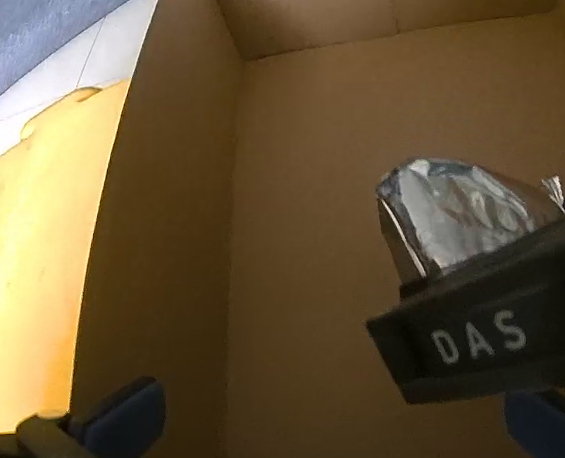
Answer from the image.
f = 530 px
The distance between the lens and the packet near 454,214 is 0.160 m.
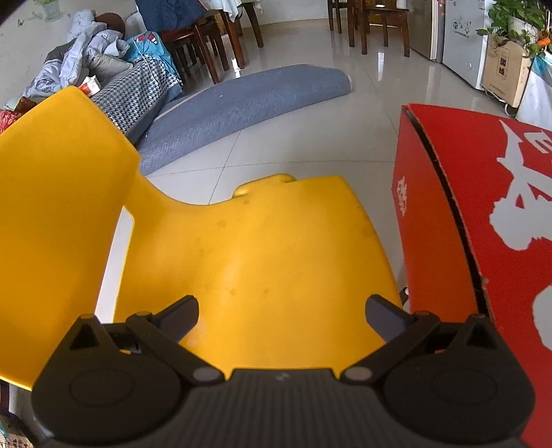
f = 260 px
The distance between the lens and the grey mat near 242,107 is 0.898 m.
